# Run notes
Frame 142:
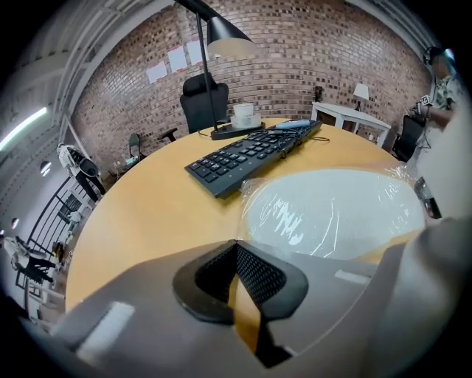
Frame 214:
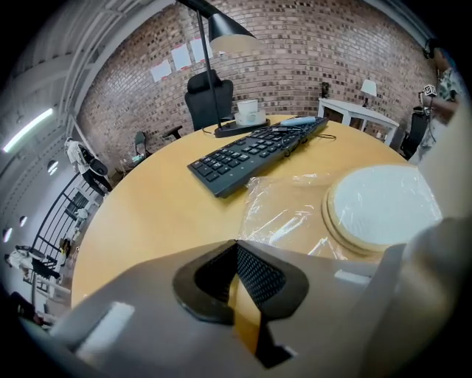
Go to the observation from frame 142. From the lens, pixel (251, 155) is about 18.3 centimetres away.
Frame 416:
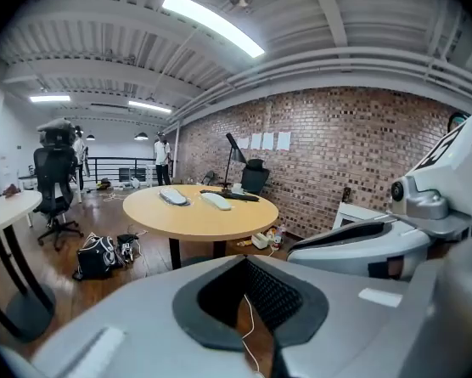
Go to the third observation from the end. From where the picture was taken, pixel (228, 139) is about 34.4 centimetres away.
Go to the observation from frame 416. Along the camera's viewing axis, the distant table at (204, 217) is 55.6 centimetres out.
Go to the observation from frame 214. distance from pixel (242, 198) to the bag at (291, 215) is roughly 6.9 centimetres
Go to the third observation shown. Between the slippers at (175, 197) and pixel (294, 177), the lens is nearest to the slippers at (175, 197).
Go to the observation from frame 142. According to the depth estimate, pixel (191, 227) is 13.7 centimetres from the camera.
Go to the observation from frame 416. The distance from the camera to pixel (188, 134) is 441.3 centimetres.
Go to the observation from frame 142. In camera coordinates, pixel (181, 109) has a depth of 125.2 centimetres.
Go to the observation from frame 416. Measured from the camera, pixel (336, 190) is 143.3 centimetres away.
